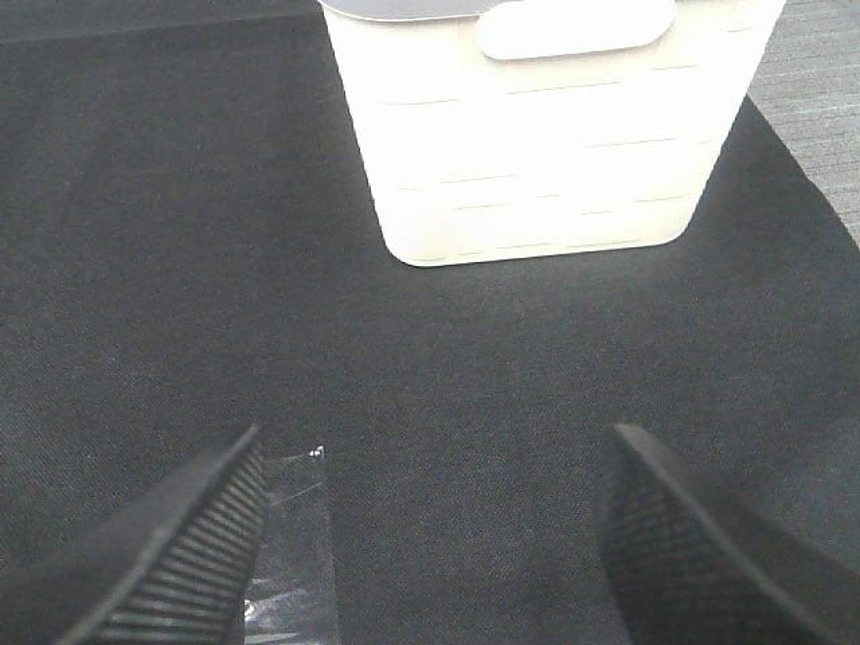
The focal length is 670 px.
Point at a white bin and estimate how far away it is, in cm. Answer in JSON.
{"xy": [536, 136], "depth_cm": 37.0}
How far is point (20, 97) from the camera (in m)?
0.609
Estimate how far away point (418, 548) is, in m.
0.347
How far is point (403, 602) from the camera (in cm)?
33.2
